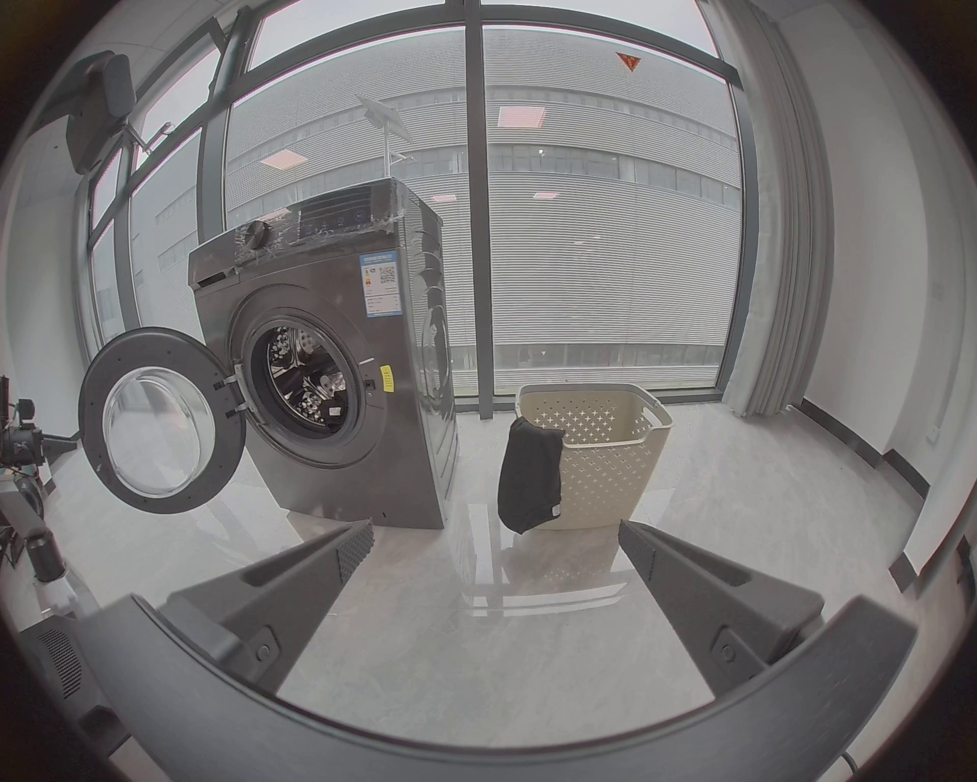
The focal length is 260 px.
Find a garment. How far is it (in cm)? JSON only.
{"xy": [530, 465], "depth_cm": 53.8}
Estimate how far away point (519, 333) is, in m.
1.24
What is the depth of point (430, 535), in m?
0.68
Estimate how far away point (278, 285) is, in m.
0.41
